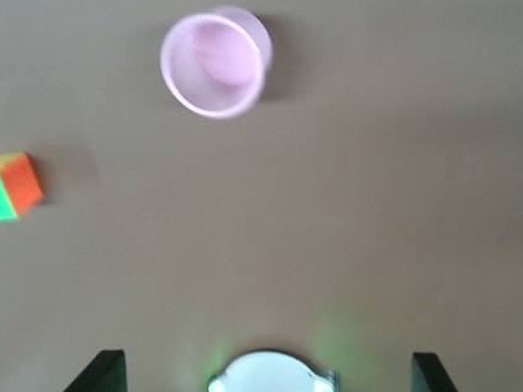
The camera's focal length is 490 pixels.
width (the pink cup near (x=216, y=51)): 9 cm
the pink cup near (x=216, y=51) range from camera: 51 cm
